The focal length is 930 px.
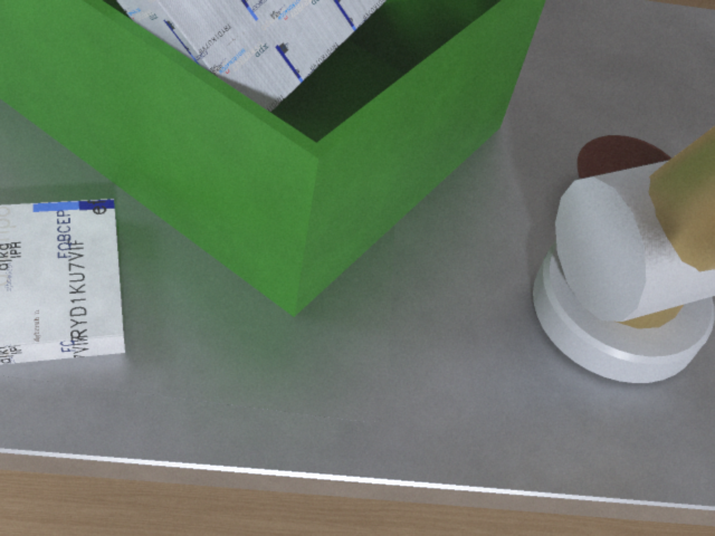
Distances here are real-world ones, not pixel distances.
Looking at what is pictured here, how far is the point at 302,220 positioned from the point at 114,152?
0.646ft

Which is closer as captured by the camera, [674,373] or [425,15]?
[674,373]

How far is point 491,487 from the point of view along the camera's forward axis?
2.107ft

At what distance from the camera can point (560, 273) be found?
0.726m

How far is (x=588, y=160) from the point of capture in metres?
0.839

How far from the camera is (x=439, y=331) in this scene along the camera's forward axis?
0.718m

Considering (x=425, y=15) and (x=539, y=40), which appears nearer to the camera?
(x=425, y=15)

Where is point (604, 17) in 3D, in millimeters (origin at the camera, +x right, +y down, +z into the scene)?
(268, -272, 1011)

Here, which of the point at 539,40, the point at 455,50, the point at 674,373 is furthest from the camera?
the point at 539,40

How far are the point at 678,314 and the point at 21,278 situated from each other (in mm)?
491

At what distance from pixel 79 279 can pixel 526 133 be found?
434mm

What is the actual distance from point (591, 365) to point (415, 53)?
0.345m

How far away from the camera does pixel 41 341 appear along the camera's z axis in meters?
0.637

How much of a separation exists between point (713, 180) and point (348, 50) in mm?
441

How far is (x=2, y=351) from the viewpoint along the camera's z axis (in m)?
0.635

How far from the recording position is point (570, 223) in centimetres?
68.5

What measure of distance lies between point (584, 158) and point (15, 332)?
500 millimetres

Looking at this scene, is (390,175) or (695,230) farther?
(390,175)

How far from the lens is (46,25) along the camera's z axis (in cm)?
68.5

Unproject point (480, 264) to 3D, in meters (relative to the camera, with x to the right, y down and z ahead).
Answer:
(0.102, -0.003, 0.767)

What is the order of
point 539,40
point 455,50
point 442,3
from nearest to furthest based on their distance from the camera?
point 455,50 → point 442,3 → point 539,40

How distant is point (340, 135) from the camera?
0.590 metres

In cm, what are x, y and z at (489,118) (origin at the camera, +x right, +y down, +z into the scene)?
(11.8, -13.3, 82.9)
